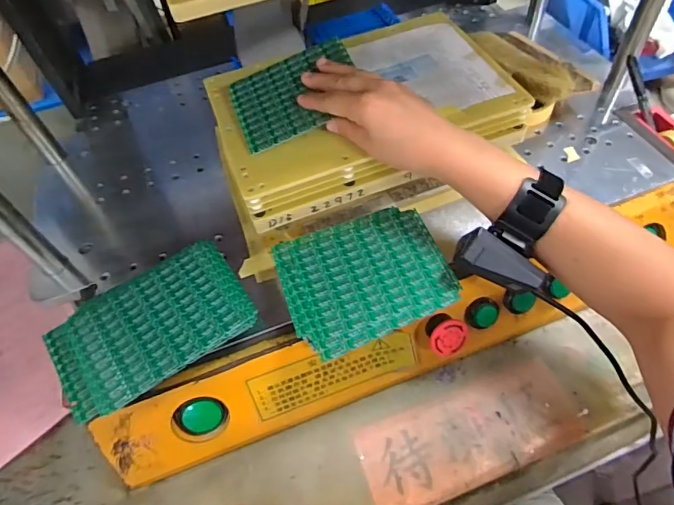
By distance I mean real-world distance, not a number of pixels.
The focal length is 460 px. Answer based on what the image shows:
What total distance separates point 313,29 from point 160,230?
14.26 inches

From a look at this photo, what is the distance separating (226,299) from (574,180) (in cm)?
38.1

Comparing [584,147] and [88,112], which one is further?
[88,112]

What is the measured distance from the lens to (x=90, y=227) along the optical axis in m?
0.625

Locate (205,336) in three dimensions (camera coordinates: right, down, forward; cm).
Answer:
(-10.7, 6.8, 38.1)

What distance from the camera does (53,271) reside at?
19.09 inches

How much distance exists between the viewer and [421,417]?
0.447 metres

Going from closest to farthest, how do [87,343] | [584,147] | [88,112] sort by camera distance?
[87,343] → [584,147] → [88,112]

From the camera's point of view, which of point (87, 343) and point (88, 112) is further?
point (88, 112)

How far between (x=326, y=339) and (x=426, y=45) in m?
0.345

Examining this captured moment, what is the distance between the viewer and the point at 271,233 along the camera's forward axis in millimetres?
476

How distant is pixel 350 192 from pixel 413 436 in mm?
240

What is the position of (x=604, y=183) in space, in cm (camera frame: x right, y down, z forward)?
(28.6, -7.4, 48.4)

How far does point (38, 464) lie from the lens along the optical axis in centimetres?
45.4

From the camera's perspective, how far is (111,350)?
380 mm

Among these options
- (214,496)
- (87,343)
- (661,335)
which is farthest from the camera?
(214,496)

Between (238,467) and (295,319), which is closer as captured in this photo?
(295,319)

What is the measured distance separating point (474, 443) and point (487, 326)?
10.9cm

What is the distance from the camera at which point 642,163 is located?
489mm

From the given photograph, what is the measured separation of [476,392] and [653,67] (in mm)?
554

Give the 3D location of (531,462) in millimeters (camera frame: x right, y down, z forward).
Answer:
(175, 188, 413)

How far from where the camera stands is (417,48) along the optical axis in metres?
0.505

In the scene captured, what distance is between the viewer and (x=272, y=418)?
1.432ft
